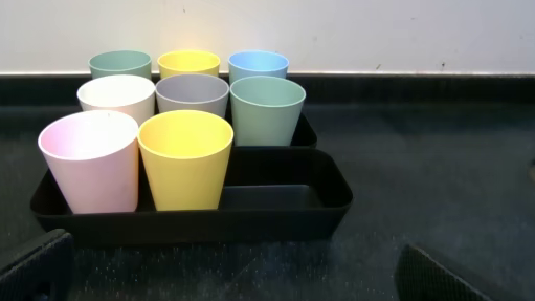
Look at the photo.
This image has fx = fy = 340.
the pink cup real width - 6.5cm
